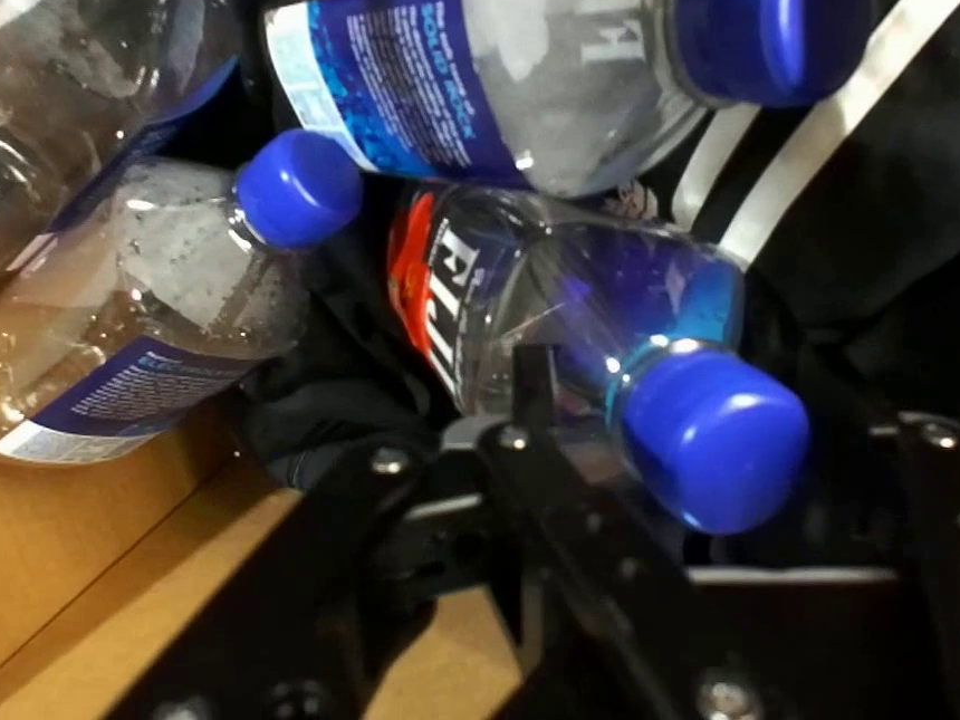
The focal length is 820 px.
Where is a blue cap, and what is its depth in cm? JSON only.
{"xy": [774, 18], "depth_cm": 13.5}
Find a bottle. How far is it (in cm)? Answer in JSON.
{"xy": [153, 305], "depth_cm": 23.8}
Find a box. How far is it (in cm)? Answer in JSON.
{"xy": [15, 578], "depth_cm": 32.7}
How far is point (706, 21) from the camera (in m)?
0.145
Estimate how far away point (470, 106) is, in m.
0.177
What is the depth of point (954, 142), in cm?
17.6
